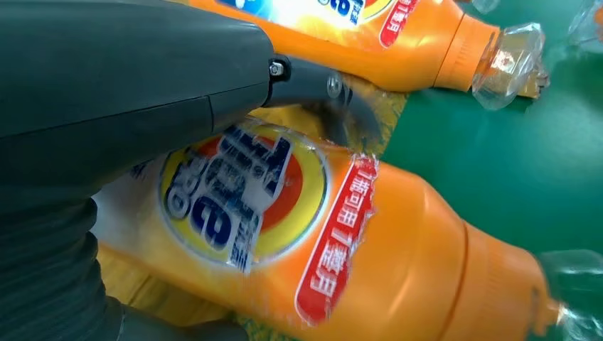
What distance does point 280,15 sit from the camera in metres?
0.243

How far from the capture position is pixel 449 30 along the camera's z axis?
0.734 ft
